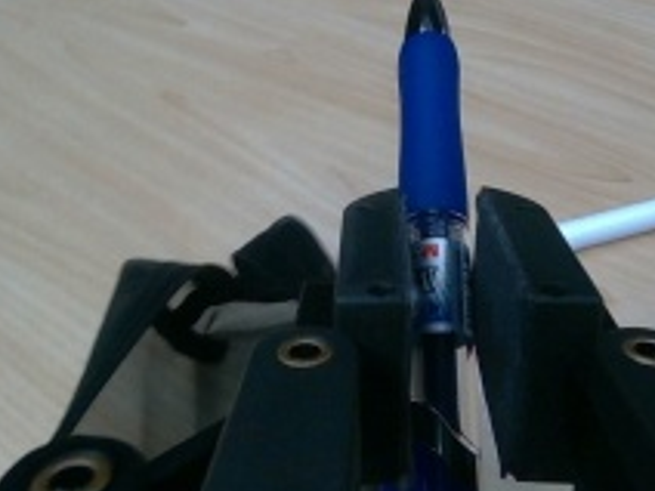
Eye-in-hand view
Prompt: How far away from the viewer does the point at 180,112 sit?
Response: 36.4 centimeters.

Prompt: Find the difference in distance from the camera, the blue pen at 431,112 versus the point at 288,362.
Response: 4.3 centimeters.

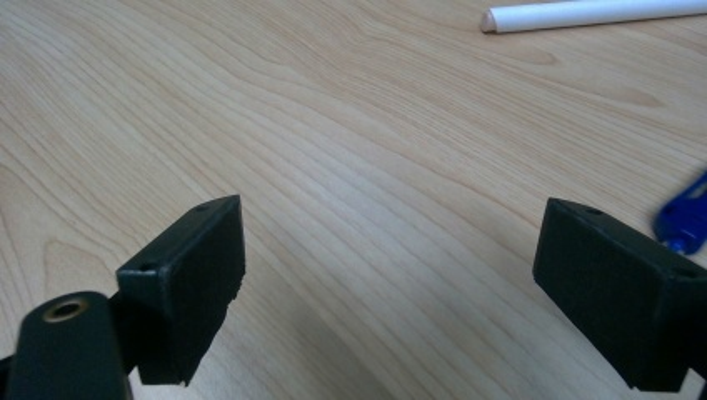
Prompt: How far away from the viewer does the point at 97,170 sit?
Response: 15.7 centimeters.

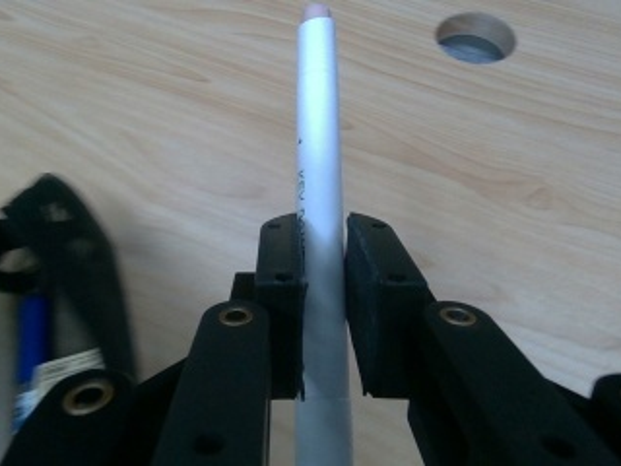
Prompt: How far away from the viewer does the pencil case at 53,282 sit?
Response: 13.3 centimeters.

